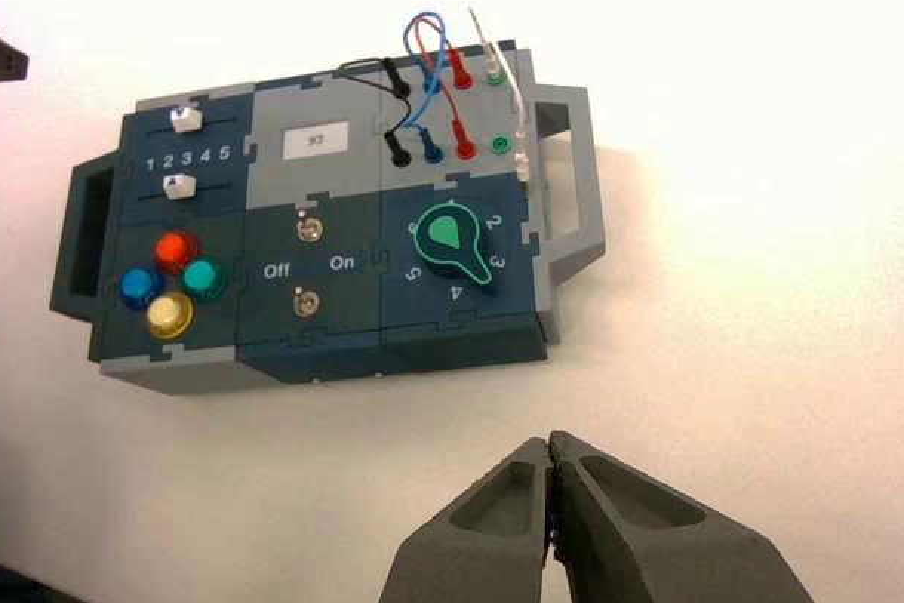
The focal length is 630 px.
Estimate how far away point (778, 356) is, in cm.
43.9
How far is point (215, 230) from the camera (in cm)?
44.5
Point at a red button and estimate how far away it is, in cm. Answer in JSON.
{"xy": [178, 245], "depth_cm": 43.5}
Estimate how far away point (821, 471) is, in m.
0.415
